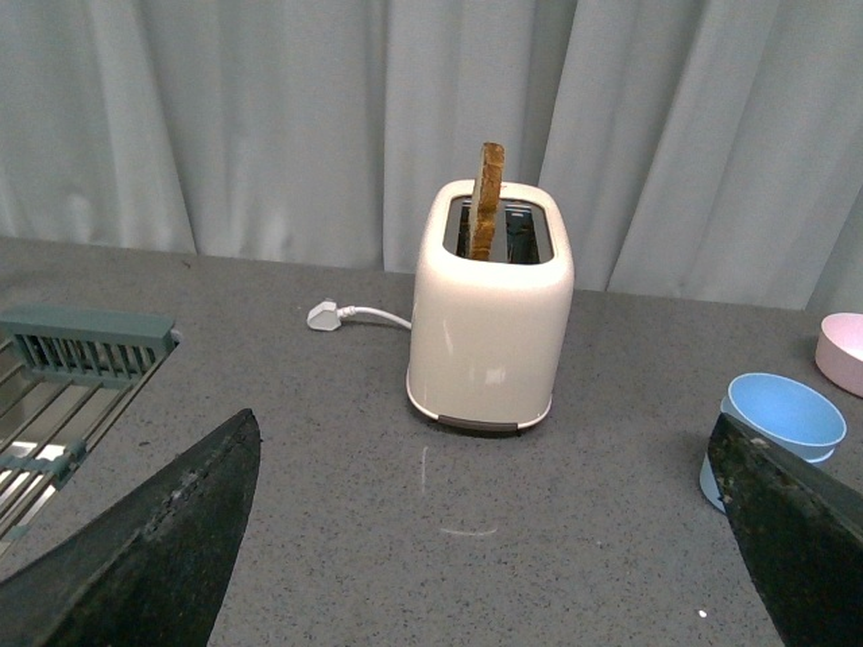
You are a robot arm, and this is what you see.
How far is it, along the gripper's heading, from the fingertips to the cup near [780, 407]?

Around 0.262 m forward.

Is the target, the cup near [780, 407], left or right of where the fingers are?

Should be right.

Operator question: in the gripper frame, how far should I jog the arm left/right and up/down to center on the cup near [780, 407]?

Shift 0.271 m right and 0.201 m down.

